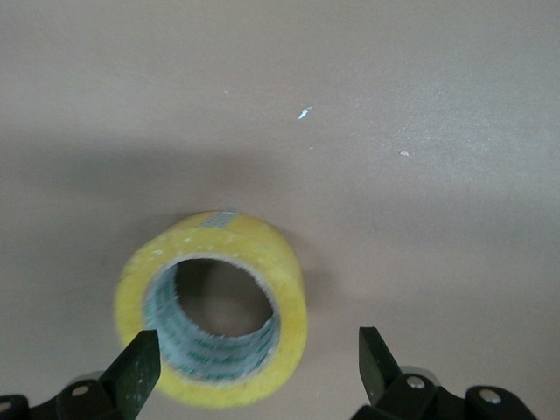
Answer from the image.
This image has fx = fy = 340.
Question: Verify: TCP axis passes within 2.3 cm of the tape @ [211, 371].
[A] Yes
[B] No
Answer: [B]

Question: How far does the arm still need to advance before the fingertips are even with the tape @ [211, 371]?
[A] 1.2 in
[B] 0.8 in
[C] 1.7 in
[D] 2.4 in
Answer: [A]

